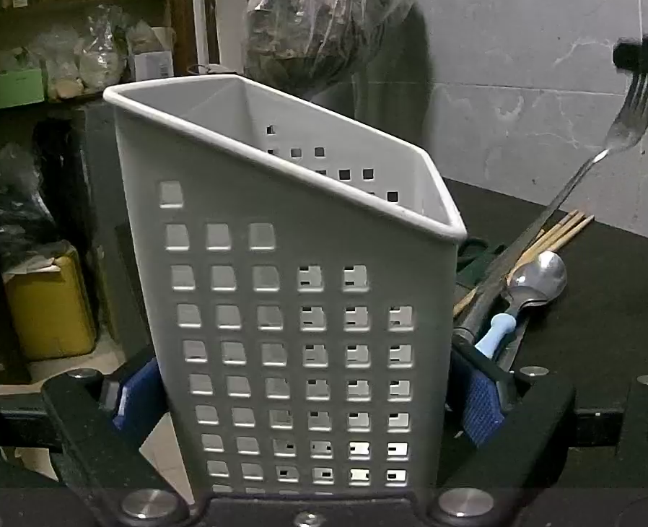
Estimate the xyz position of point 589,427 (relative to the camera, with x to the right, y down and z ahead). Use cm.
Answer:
(5.4, 3.4, 9.7)

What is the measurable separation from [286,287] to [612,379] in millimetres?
258

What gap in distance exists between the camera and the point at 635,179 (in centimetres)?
49.5

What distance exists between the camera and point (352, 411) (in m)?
0.117

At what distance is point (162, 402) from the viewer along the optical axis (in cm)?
12.2

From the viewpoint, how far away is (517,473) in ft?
0.229

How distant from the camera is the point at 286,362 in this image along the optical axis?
0.370 feet

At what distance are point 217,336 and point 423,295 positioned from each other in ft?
0.142

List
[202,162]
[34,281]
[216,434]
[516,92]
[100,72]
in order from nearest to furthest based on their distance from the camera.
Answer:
[202,162]
[216,434]
[516,92]
[34,281]
[100,72]

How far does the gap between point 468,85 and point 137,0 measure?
1.688 m

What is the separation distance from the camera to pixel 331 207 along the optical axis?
9.9 centimetres

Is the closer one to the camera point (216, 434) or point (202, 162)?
point (202, 162)

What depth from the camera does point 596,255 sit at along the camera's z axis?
461 millimetres

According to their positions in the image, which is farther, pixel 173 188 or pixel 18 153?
pixel 18 153

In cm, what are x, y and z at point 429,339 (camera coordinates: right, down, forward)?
(2.2, 1.6, 10.9)

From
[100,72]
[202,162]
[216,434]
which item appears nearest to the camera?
[202,162]

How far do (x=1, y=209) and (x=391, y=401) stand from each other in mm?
1818

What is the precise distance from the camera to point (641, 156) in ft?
1.580

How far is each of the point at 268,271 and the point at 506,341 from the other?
24.0 cm

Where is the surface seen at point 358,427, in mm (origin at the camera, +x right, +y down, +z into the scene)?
(8, 37, 119)

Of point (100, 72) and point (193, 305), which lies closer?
point (193, 305)

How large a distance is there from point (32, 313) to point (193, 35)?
118.9 centimetres

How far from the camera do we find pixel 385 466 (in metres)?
0.122
